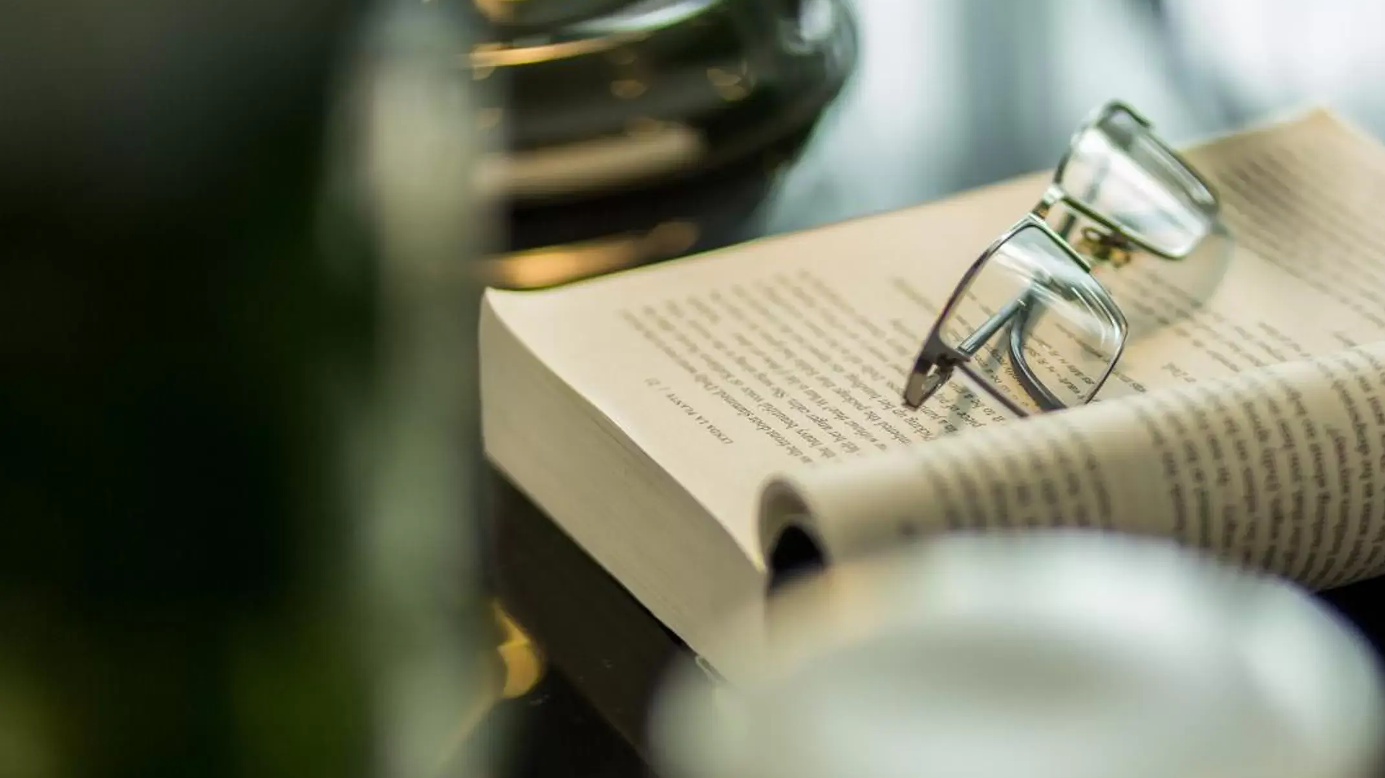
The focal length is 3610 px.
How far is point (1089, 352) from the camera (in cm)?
65.0
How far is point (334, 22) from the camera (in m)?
0.33
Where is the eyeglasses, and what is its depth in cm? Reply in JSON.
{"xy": [1054, 278], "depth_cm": 65.7}
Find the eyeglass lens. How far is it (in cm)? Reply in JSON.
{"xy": [1036, 322], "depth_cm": 65.3}
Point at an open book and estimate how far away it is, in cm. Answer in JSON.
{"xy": [1199, 421], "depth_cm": 56.7}
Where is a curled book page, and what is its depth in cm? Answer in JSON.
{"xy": [1351, 441], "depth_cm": 57.5}
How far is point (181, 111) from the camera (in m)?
0.32
